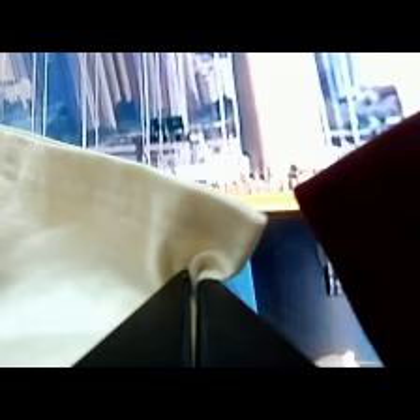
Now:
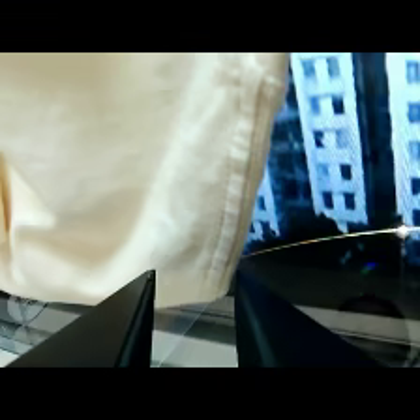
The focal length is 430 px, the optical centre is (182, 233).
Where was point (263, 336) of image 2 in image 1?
on the gripper
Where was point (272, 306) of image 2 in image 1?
on the gripper
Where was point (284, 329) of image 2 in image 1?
on the gripper
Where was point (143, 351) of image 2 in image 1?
on the gripper
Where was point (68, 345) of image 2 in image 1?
on the gripper
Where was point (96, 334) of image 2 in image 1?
on the gripper
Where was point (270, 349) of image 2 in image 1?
on the gripper
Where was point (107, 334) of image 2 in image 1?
on the gripper
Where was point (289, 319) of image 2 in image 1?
on the gripper
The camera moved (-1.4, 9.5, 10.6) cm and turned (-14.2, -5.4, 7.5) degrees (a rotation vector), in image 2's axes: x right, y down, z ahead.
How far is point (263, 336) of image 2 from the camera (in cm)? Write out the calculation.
Match in image 1: it moves with the camera, so can't triangulate
Depth by eye ≈ 11.9 cm
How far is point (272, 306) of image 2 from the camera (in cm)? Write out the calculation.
Match in image 1: it moves with the camera, so can't triangulate
Depth by eye ≈ 12.9 cm
